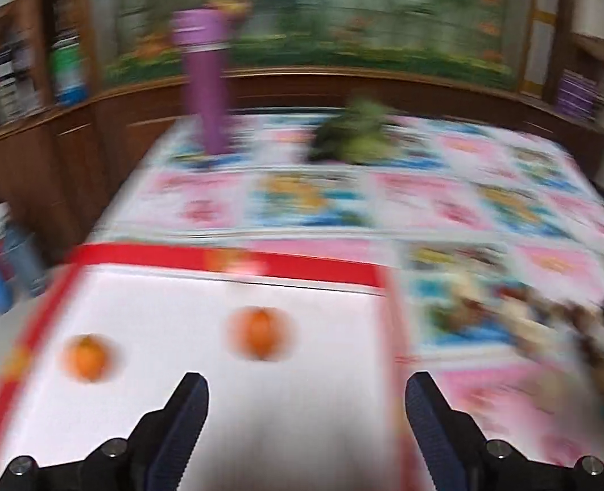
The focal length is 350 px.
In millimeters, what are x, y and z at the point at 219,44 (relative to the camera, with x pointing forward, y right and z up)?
(407, -110, 274)

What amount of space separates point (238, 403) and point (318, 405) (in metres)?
0.049

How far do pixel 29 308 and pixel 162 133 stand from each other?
968 mm

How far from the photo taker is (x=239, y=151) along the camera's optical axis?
506mm

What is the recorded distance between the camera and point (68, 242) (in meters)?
1.334

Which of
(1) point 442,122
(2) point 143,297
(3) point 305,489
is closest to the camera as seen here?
(3) point 305,489

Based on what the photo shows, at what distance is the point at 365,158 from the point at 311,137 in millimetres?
77

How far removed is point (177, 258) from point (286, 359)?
122mm

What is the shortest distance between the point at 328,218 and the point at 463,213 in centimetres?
16.6

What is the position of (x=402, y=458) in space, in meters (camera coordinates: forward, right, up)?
(0.166, 0.058, -0.119)

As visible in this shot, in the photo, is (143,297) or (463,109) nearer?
(143,297)

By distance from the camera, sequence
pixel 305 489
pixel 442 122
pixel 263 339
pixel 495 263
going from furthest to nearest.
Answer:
pixel 442 122 → pixel 495 263 → pixel 263 339 → pixel 305 489

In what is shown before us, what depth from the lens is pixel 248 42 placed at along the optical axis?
1170 millimetres

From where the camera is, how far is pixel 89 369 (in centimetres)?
18.1

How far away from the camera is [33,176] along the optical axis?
44.02 inches

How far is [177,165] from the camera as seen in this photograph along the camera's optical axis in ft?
1.514

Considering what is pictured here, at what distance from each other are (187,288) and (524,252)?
0.344m

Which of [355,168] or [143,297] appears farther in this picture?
[355,168]

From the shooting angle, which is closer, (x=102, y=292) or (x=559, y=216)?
(x=102, y=292)

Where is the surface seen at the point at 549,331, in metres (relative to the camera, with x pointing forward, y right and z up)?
(0.245, 0.219, -0.069)

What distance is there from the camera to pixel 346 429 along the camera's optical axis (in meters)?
0.183

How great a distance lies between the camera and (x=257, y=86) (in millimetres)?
1180

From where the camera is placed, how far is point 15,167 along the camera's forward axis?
42.37 inches
